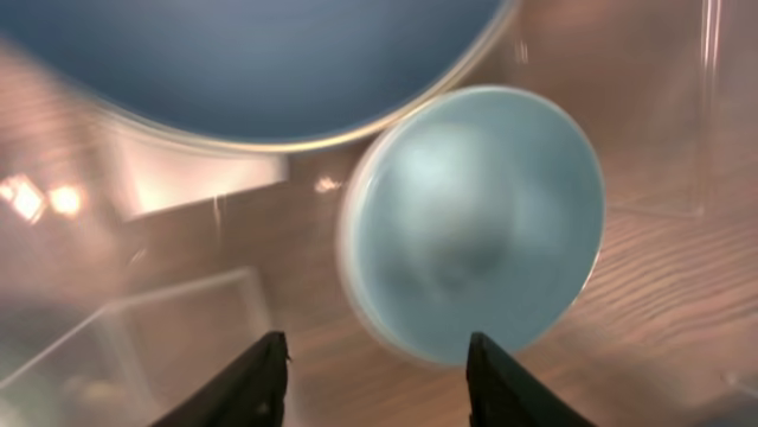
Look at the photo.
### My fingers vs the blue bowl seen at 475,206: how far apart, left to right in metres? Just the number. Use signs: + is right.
0.050

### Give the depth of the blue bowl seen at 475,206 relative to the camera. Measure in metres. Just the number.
0.201

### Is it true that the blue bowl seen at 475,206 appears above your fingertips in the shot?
yes

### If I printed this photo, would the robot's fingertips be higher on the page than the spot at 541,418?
yes

